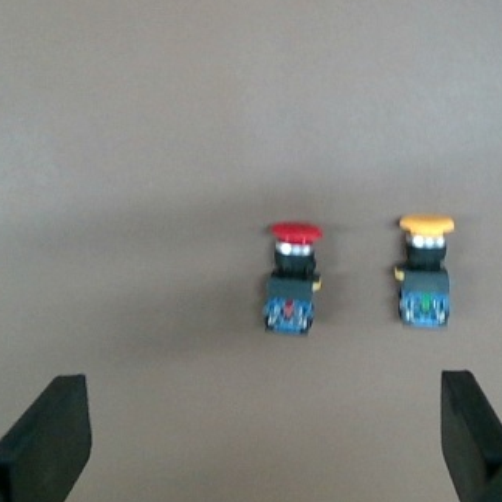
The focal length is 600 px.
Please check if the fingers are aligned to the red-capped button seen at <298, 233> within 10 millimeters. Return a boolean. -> False
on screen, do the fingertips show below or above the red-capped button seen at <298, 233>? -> Below
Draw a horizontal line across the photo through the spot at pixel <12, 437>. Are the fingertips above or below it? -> Above
